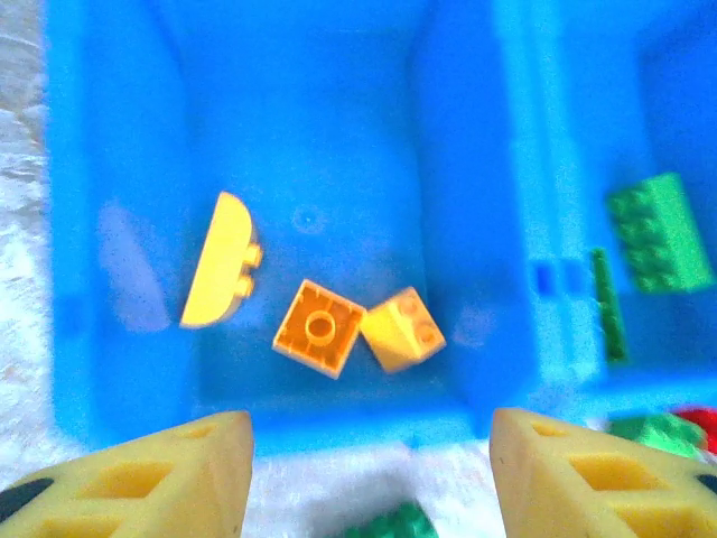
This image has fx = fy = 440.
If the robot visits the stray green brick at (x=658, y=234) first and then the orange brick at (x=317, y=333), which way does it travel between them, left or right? Left
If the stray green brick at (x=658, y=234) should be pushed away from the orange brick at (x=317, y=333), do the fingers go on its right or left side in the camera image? Left
